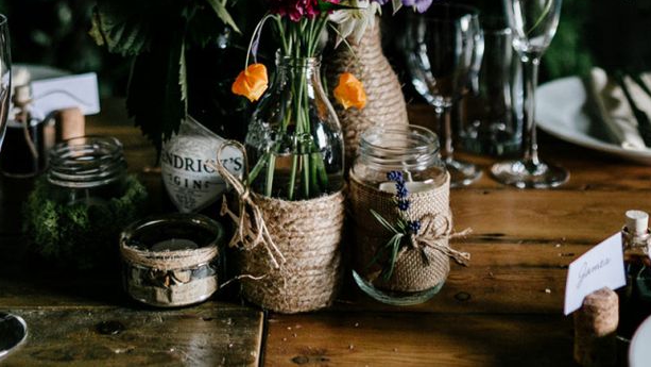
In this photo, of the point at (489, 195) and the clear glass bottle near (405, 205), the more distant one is the point at (489, 195).
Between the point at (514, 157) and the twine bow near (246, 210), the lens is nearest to the twine bow near (246, 210).
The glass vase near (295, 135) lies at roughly 908 mm from the camera.
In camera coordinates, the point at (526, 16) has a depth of 1102 mm.
